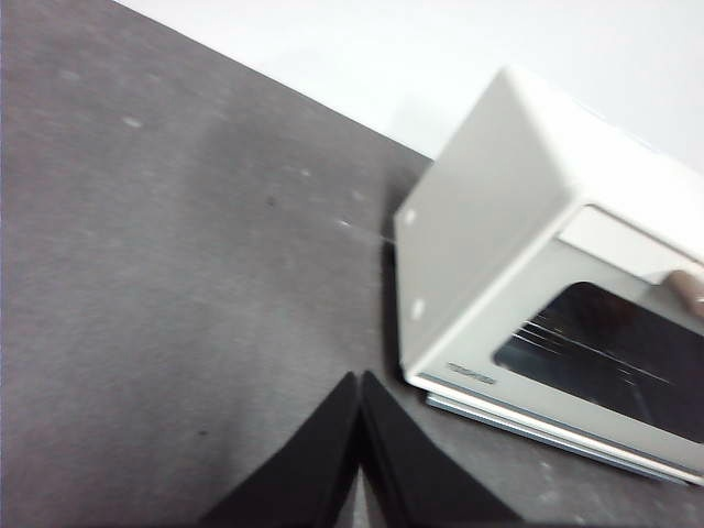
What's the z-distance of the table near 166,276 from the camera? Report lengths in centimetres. Roughly 36.0 cm.
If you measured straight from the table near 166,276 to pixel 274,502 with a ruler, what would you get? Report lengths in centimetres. Roughly 31.0 cm.
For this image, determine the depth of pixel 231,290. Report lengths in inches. Roughly 15.0 in.
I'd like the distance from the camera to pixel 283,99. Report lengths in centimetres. Roughly 66.6 cm.
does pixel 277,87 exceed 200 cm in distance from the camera Nope.
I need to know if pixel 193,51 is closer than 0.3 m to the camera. Nope.
